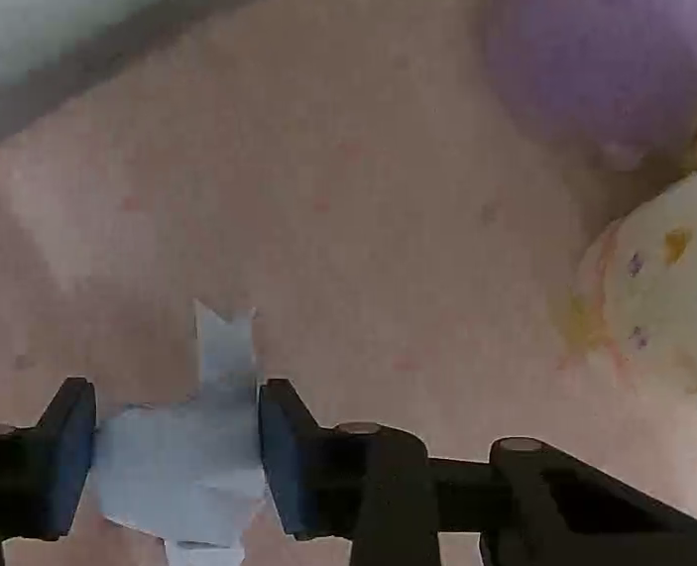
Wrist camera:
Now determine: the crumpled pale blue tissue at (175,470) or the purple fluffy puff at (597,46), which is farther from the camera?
The purple fluffy puff, it's more distant.

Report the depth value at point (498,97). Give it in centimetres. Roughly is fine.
About 21 cm from the camera.

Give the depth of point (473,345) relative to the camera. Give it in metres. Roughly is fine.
Approximately 0.21 m.

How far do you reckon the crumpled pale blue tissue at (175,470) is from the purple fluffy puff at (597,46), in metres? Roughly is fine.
They're about 0.15 m apart.

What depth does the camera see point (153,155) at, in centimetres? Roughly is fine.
I'd say 19 cm.

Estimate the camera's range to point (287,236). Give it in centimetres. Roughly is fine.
Looks like 20 cm.

